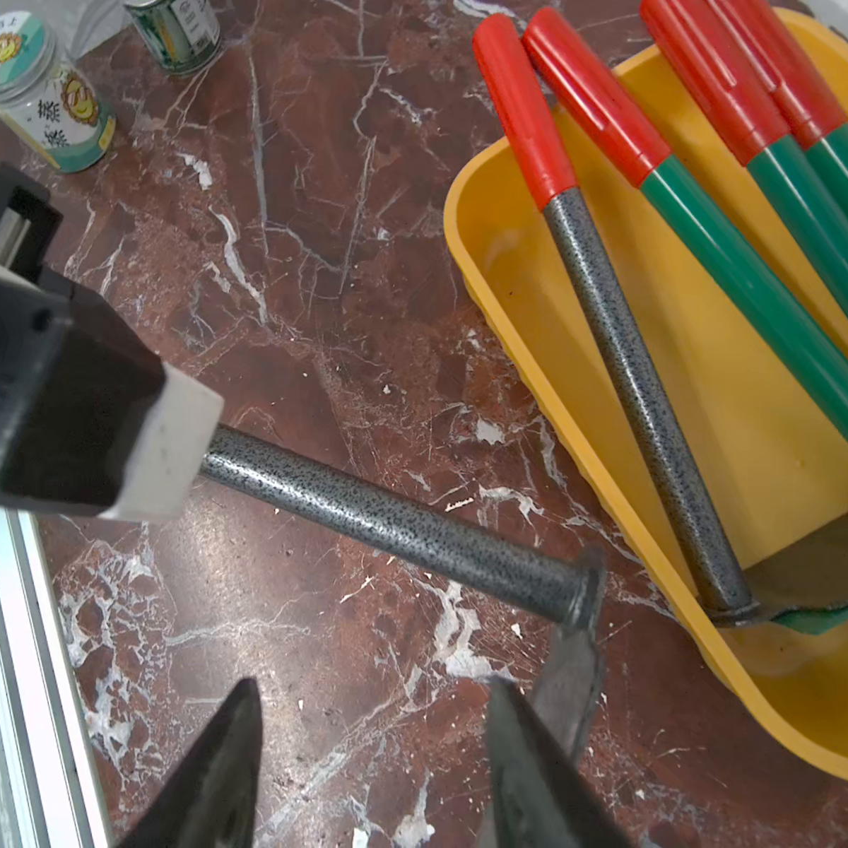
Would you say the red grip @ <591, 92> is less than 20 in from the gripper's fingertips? Yes.
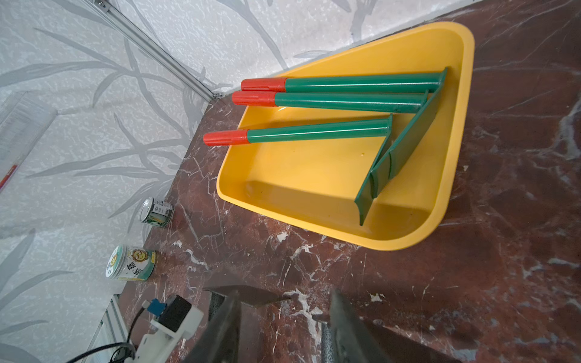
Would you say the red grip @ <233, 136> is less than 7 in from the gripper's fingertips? No.
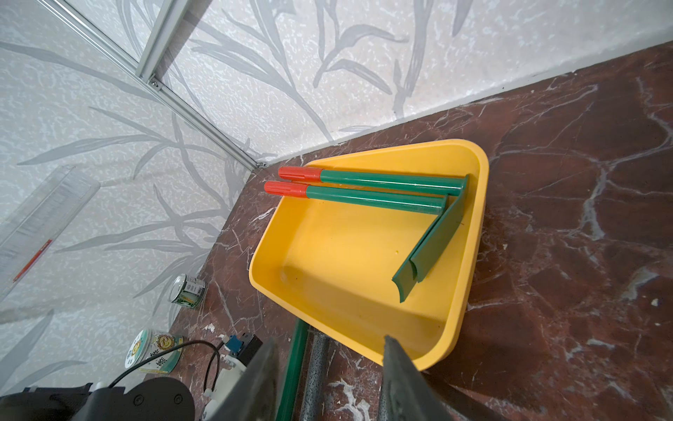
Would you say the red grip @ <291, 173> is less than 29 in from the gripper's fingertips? Yes.
